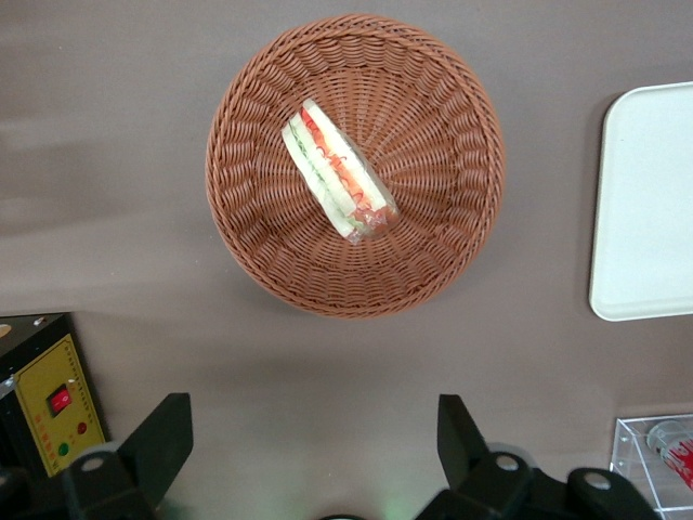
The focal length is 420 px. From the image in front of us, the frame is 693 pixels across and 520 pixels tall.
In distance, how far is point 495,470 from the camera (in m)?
0.101

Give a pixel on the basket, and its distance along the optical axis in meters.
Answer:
(261, 250), 0.455 meters

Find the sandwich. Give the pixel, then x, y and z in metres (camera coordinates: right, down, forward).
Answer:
[337,174], at (-0.011, -0.078, 0.363)

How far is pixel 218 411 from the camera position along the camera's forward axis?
0.563m

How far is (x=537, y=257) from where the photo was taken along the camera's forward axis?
0.495 meters

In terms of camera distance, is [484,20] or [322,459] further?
[322,459]

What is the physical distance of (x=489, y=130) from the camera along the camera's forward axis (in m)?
0.392

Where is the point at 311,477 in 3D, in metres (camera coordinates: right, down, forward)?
(-0.055, 0.303, 0.600)

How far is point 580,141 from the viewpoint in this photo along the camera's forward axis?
17.81 inches

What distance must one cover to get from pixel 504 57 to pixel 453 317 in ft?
0.963

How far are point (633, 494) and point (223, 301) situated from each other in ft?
1.551

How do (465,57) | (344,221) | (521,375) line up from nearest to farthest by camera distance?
(344,221) → (465,57) → (521,375)

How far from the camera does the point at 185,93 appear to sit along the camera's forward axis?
0.437 m

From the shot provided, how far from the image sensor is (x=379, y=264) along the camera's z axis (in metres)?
0.484

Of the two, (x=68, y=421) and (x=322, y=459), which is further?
(x=322, y=459)

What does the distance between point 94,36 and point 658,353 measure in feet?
2.451

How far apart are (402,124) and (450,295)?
0.209m

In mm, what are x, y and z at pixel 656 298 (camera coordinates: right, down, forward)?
(376, 40, 510)

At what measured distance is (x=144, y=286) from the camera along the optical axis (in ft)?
1.660
